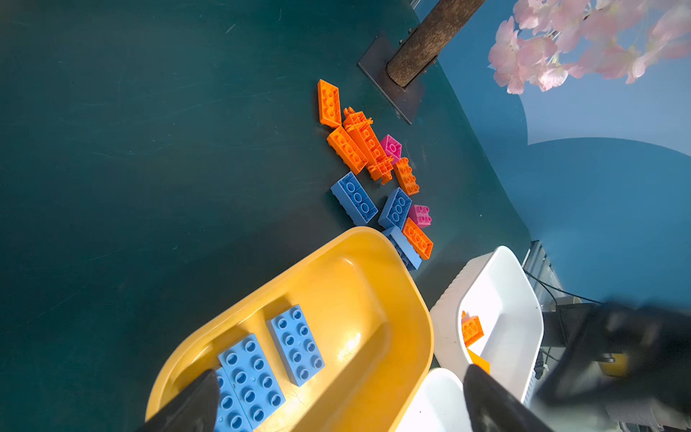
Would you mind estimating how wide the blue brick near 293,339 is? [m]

roughly 0.03 metres

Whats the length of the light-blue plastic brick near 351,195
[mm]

roughly 65 millimetres

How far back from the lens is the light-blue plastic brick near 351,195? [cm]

roughly 32 centimetres

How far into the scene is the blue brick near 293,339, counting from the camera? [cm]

roughly 23 centimetres

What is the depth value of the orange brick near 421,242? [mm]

roughly 388 millimetres

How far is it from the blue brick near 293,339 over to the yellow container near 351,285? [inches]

roughly 4 inches

